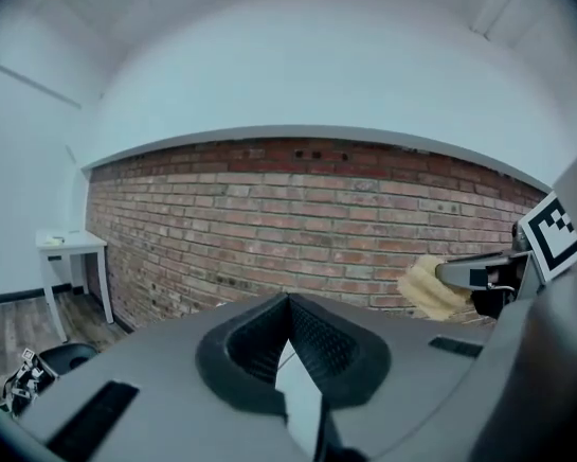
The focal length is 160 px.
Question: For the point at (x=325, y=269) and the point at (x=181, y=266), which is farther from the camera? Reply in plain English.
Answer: The point at (x=181, y=266) is further.

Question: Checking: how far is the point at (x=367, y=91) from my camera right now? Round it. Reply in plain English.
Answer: It's about 17 inches away.

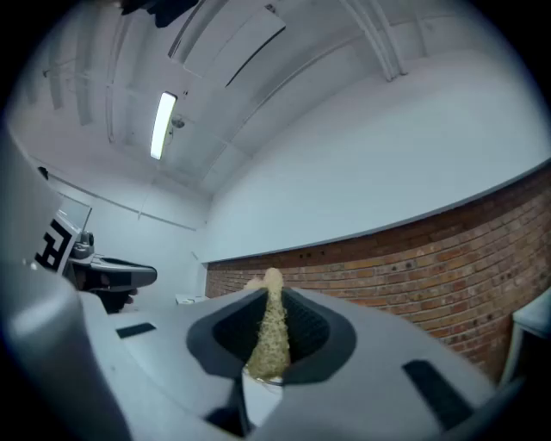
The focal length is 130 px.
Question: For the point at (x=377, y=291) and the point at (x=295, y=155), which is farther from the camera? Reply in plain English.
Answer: The point at (x=295, y=155) is further.

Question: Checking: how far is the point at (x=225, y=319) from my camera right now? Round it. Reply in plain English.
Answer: It's about 2 inches away.

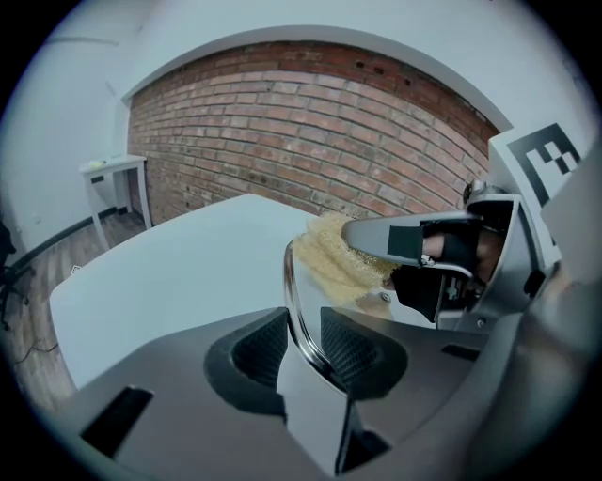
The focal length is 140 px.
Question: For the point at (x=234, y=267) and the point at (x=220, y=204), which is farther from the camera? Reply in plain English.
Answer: The point at (x=220, y=204) is further.

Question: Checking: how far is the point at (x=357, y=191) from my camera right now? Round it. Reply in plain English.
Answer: It's about 20 inches away.

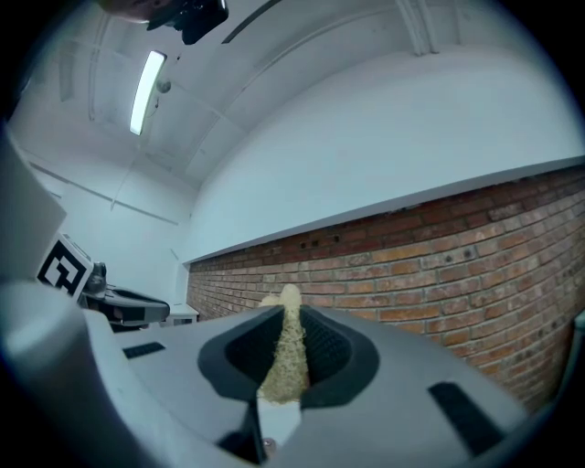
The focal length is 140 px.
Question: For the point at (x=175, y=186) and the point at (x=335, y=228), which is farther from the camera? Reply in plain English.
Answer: The point at (x=175, y=186) is further.

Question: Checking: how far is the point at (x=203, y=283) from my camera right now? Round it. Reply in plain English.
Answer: It's about 57 inches away.

